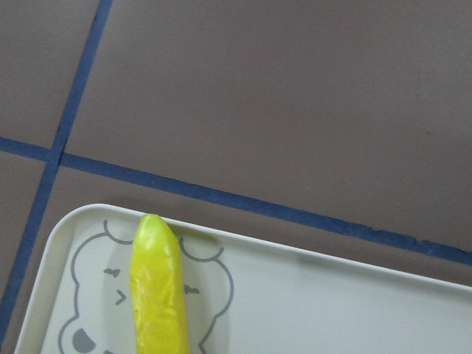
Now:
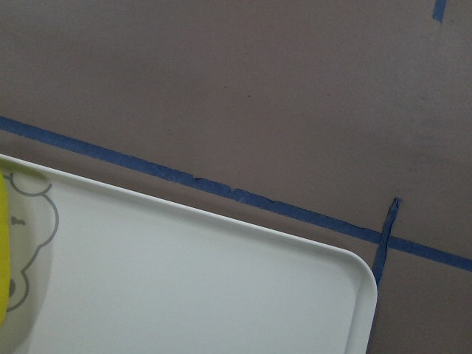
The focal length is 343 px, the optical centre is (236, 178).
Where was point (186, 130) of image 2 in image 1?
[359, 177]
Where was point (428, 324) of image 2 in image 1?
out of view
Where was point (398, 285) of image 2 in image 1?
out of view
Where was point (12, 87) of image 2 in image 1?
[173, 145]
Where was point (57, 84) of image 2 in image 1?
[218, 138]
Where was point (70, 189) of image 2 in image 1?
[243, 252]
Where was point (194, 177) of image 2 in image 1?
[373, 230]
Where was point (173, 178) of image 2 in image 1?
[351, 233]
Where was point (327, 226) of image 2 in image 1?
out of view
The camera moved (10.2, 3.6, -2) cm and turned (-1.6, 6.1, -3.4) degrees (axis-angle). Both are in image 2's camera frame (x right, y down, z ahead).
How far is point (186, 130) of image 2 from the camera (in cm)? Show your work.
Same point in image 1: (359, 177)
Lens distortion: small
Without the rotation = (359, 177) rotated by (1.6, -6.1, 3.4) degrees = (319, 174)
Shift in x = 319 - 186 = 133 px
Pixels from centre = 319 - 236 = 83 px
Depth = (focal length * move right - pixels from centre * move ahead) / shift = (343 * 10.2 - 83 * (-2)) / 133 = (3498.6 - (-166)) / 133 = 3664.6 / 133 = 27.6 cm
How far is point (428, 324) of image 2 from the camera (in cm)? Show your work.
Same point in image 1: out of view, so can't triangulate
Estimated depth ≈ 28.2 cm
